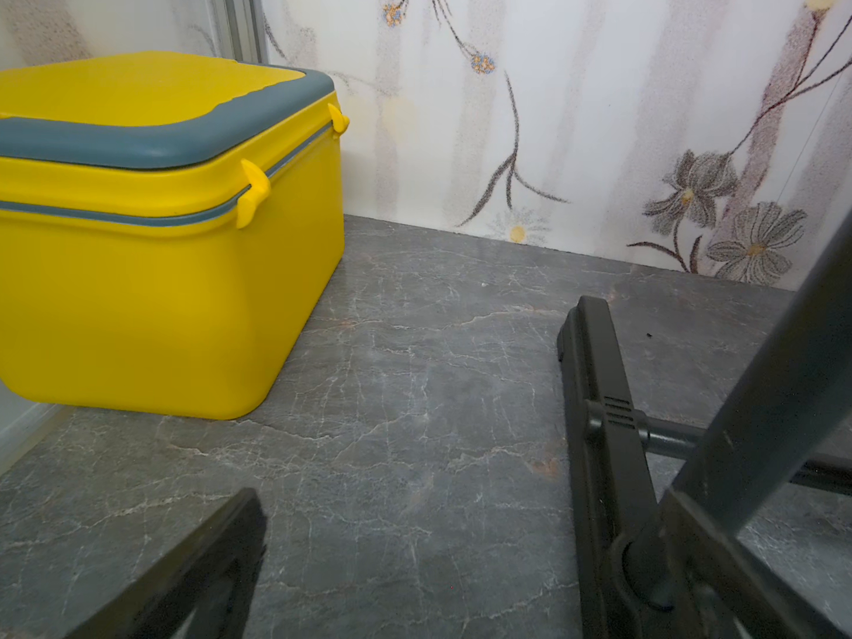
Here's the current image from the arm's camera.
Operator: Is it a move to the right to line the TCP up with the yellow lidded box seen at x=121, y=230? (yes/no)
Robot: no
Operator: Is it an upward or downward move in the gripper's image to point at the yellow lidded box seen at x=121, y=230?
Robot: Shift up, then it points at the yellow lidded box seen at x=121, y=230.
Operator: What forward advance puts the fingertips level with the yellow lidded box seen at x=121, y=230?
Robot: Estimated 9 centimeters.
